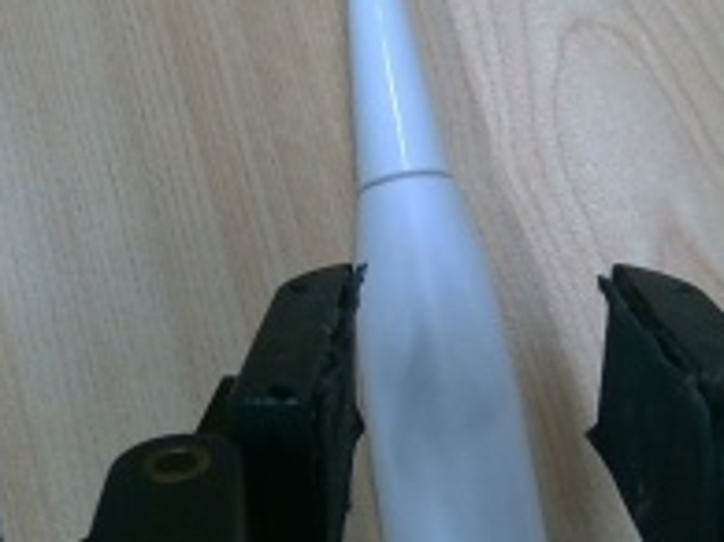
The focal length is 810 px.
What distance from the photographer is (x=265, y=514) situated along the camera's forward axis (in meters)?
0.073

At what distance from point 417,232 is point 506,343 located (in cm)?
2.3

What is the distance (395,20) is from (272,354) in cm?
8.2

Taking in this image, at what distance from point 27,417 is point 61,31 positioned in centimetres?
7.4

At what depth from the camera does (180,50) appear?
156mm

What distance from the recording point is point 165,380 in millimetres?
146

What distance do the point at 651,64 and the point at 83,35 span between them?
0.108 m

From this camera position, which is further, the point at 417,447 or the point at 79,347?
the point at 79,347

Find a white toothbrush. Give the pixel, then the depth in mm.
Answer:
[410, 206], 126 mm

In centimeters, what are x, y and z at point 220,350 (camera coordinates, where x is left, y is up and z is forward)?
(2.5, -1.4, 14.6)

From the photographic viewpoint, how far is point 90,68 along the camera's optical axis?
158 millimetres

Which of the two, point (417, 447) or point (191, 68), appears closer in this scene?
point (417, 447)

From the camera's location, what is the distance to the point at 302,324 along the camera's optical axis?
0.275 feet

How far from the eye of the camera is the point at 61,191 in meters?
0.154

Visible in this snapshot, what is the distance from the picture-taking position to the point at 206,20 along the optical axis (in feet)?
0.514

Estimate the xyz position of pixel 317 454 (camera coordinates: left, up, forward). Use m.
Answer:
(0.004, -0.016, 0.073)

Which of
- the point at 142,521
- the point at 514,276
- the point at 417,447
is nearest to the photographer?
the point at 142,521

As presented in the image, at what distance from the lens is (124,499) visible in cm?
6.5
